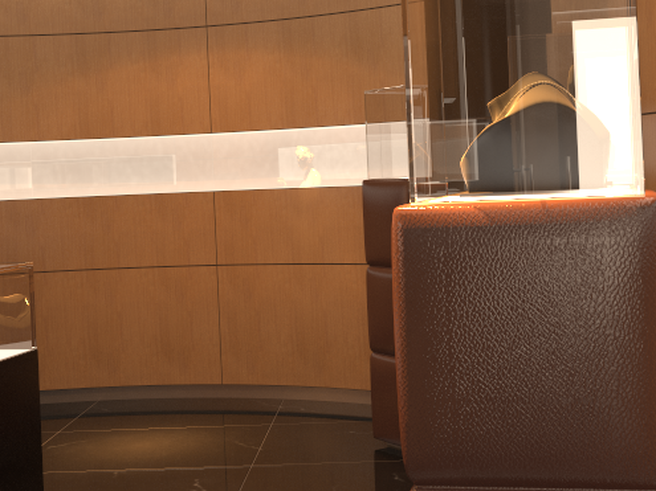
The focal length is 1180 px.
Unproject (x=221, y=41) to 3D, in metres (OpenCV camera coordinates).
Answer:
(-0.73, -1.41, 8.08)

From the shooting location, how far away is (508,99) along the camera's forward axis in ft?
6.55

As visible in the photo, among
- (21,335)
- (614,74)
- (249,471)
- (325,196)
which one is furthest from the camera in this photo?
(325,196)

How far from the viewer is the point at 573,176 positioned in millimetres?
1981

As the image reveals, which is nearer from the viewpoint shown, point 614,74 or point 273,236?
point 614,74

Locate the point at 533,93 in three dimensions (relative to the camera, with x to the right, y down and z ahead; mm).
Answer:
(350, -260, 1986)

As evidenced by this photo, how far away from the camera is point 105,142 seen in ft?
27.1

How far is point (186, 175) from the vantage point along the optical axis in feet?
27.0

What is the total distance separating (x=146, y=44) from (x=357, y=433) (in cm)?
313

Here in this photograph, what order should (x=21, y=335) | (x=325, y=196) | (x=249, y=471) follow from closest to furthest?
(x=21, y=335) → (x=249, y=471) → (x=325, y=196)

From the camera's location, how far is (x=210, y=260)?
8225 mm

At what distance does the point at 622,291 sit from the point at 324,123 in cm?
597

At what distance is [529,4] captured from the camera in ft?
6.48

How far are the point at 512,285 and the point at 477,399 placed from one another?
20cm

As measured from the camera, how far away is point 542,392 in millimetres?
1976

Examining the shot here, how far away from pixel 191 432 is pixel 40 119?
2.53 meters

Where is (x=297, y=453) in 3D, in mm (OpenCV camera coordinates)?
(-168, 1147, 6614)

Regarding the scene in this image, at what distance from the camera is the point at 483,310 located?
1990 mm

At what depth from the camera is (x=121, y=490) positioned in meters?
6.02

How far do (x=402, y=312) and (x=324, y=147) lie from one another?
5851mm

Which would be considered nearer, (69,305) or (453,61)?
(453,61)

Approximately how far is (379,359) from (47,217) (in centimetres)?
294

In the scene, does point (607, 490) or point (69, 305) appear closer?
point (607, 490)
